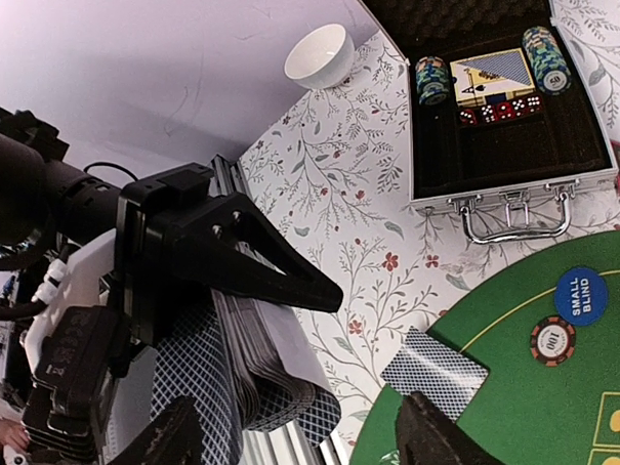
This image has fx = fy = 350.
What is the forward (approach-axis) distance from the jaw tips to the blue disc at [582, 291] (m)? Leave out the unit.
0.111
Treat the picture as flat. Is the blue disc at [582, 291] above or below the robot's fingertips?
Above.
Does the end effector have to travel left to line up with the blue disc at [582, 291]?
Nope.
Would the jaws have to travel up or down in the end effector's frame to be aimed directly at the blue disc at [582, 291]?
down
